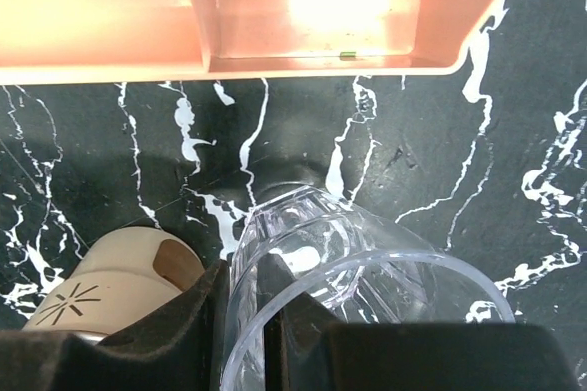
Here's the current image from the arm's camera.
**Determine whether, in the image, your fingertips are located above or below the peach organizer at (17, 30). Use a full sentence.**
The fingertips appear below the peach organizer at (17, 30) in the image.

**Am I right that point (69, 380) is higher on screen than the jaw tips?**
No.

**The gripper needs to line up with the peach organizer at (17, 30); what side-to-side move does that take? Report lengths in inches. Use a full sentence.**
The lateral offset of the peach organizer at (17, 30) from the gripper fingertips is 3.0 in left.

